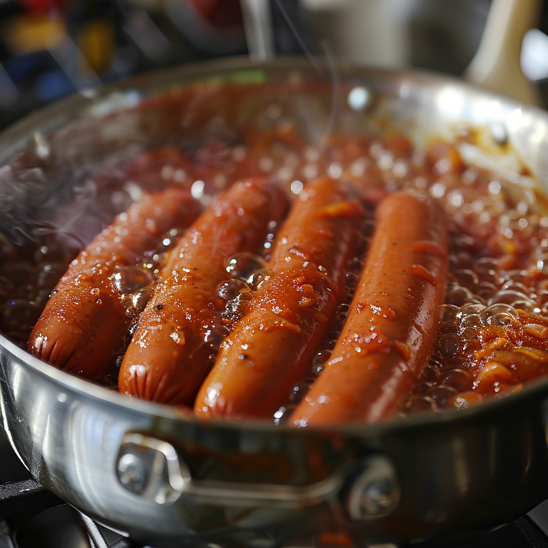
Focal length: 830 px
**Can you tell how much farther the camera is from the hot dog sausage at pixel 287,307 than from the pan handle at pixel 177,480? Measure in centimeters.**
6.7 centimeters

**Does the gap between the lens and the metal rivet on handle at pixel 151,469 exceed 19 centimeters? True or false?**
true

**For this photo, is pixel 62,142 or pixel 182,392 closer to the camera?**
pixel 182,392

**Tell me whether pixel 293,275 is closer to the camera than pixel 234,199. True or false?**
true

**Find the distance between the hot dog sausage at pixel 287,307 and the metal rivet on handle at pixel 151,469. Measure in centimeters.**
9.3 centimeters

